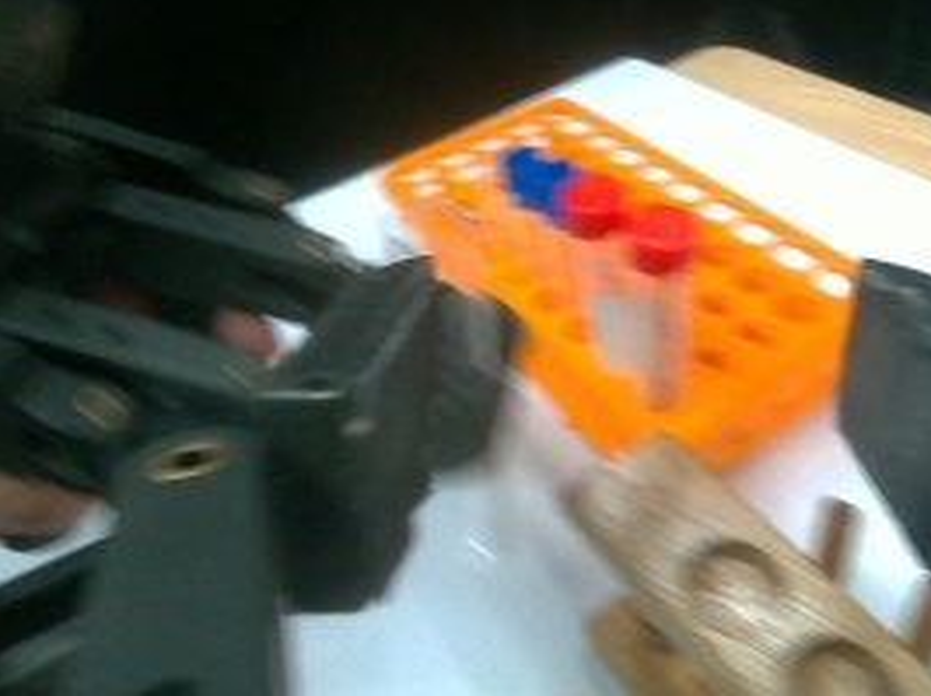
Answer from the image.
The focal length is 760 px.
Operator: Measure how far the red cap @ x=663, y=232 and the orange rack @ x=771, y=281 are from each other. Give it in centimetres.
Robot: 11
Operator: In this image, which is closer: the red cap @ x=663, y=232 or the orange rack?
Robot: red cap
